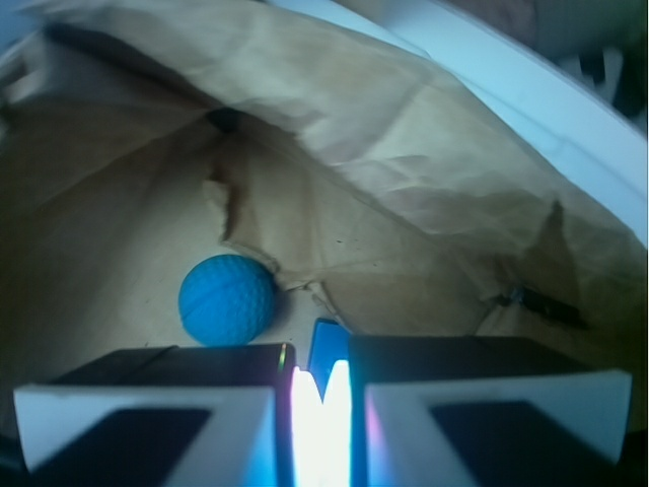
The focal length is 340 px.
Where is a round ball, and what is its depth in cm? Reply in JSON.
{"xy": [226, 299], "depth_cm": 14.1}
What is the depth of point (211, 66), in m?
0.060
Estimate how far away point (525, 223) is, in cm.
6.6
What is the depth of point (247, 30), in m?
0.057
